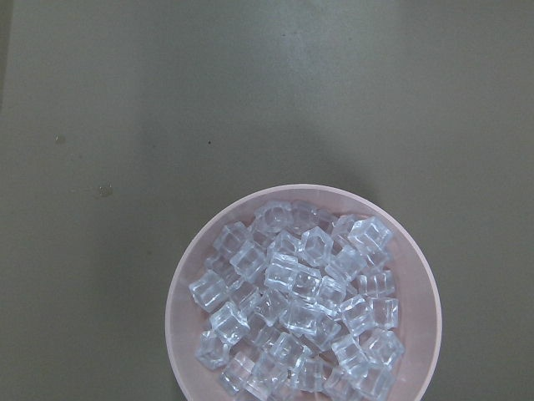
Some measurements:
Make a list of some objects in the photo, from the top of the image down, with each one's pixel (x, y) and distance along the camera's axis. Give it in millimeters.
1. clear plastic ice cube: [273, 216]; 319 mm
2. clear plastic ice cube: [370, 235]; 294 mm
3. clear plastic ice cube: [231, 237]; 319 mm
4. clear plastic ice cube: [316, 246]; 318 mm
5. clear plastic ice cube: [249, 261]; 318 mm
6. clear plastic ice cube: [280, 275]; 312 mm
7. clear plastic ice cube: [209, 291]; 312 mm
8. clear plastic ice cube: [331, 292]; 314 mm
9. clear plastic ice cube: [247, 296]; 320 mm
10. clear plastic ice cube: [272, 303]; 316 mm
11. clear plastic ice cube: [385, 310]; 325 mm
12. clear plastic ice cube: [356, 314]; 318 mm
13. clear plastic ice cube: [230, 325]; 310 mm
14. pink bowl: [420, 328]; 299 mm
15. clear plastic ice cube: [383, 347]; 313 mm
16. clear plastic ice cube: [211, 352]; 314 mm
17. clear plastic ice cube: [350, 356]; 314 mm
18. clear plastic ice cube: [268, 373]; 318 mm
19. clear plastic ice cube: [234, 377]; 318 mm
20. clear plastic ice cube: [376, 385]; 306 mm

